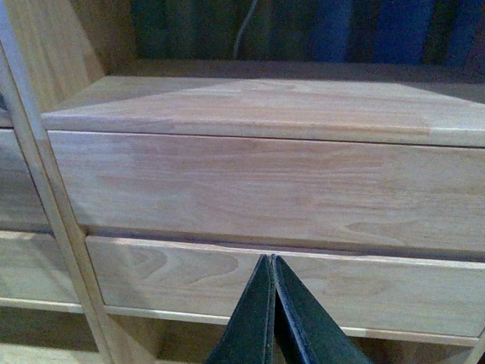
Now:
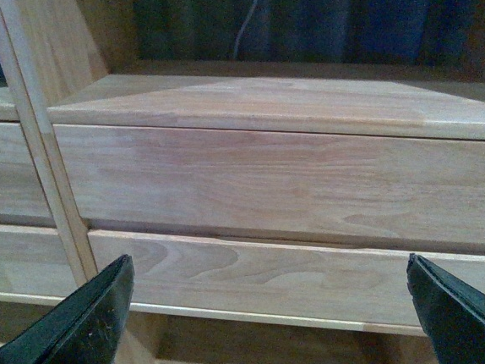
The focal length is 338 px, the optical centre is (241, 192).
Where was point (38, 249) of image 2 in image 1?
[35, 255]
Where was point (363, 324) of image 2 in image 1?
[366, 330]
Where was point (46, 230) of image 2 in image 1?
[42, 236]
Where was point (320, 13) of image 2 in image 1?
[322, 11]
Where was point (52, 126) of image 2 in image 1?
[47, 133]
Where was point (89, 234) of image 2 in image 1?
[86, 240]
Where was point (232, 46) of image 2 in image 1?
[233, 44]
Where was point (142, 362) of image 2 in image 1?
[142, 363]
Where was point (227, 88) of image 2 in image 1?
[227, 91]
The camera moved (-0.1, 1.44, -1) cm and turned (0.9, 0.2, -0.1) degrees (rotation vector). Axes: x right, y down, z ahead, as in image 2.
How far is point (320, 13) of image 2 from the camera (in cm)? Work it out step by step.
Match in image 1: (322, 11)
Lens distortion: small
With the camera's turn undone = (322, 11) rotated by (-0.9, -0.2, 0.1) degrees = (320, 18)
Disparity in y = 18 − 13 = 5 px, too small to triangulate
Estimated depth ≈ 64.4 cm
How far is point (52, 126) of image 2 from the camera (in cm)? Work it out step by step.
Match in image 1: (47, 133)
Lens distortion: small
With the camera's turn undone = (47, 133) rotated by (-0.9, -0.2, 0.1) degrees = (46, 138)
Disparity in y = 138 − 126 = 12 px
Pixels from centre = 138 − 192 = -54 px
Depth = (focal length × move down − pixels from centre × move ahead) / disparity = (338 × 1.44 − (-54) × (-1)) / 12 = (486.72 − 54) / 12 = 432.72 / 12 = 36.1 cm
